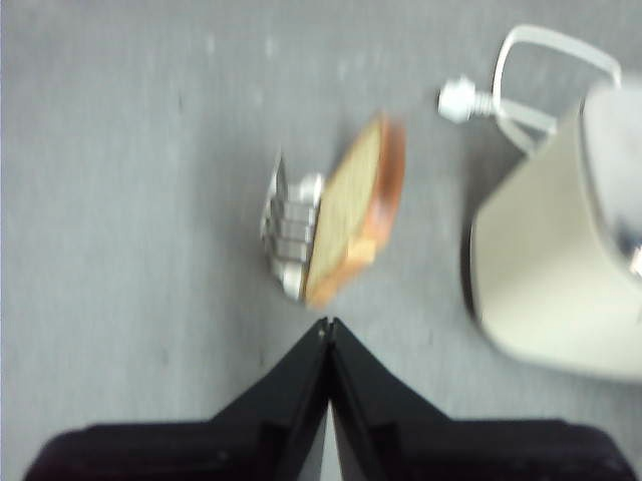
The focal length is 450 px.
camera-to-spot at pixel (x=307, y=171) distance ... 45.3 cm
camera-nearest of the spot at pixel (x=467, y=215) and the spot at pixel (x=170, y=359) ... the spot at pixel (x=170, y=359)
the spot at pixel (x=598, y=326)-to-spot at pixel (x=270, y=75) depth gap ... 20.6 cm
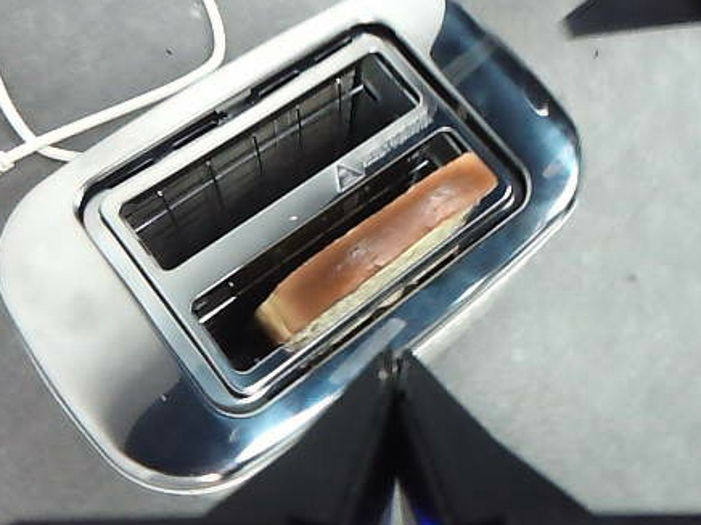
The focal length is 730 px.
camera-to-spot at pixel (x=40, y=272) distance ... 30.2 cm
camera-nearest of the spot at pixel (x=26, y=325) and the spot at pixel (x=479, y=32) ... the spot at pixel (x=26, y=325)
the spot at pixel (x=378, y=479)-to-spot at pixel (x=594, y=482) depth gap ... 36.1 cm
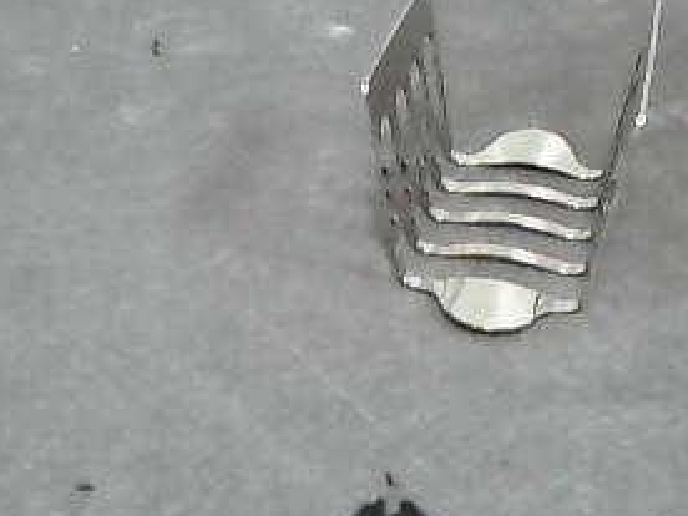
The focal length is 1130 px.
camera-to-spot at pixel (x=23, y=462) distance ... 27.4 cm
camera-nearest of the spot at pixel (x=666, y=494) and the spot at pixel (x=13, y=28) ... the spot at pixel (x=666, y=494)
the spot at pixel (x=53, y=352)-to-spot at pixel (x=382, y=33) depth gap ... 16.7 cm
